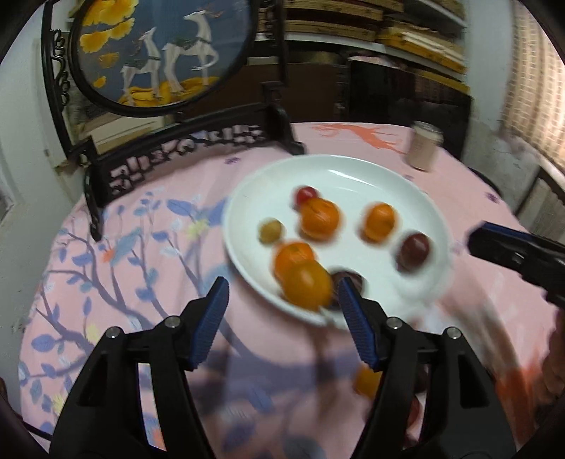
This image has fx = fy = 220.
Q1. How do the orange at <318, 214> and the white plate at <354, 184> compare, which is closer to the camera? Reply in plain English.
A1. Between the orange at <318, 214> and the white plate at <354, 184>, the lens is nearest to the orange.

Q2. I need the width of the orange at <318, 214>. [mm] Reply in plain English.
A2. A grasp on the orange at <318, 214> requires a jaw opening of about 39 mm.

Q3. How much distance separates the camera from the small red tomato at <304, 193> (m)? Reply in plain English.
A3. The camera sees the small red tomato at <304, 193> at a depth of 0.247 m.

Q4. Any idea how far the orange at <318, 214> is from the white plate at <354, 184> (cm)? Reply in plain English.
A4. Measured in 3D, the distance from the orange at <318, 214> to the white plate at <354, 184> is 12.2 cm.

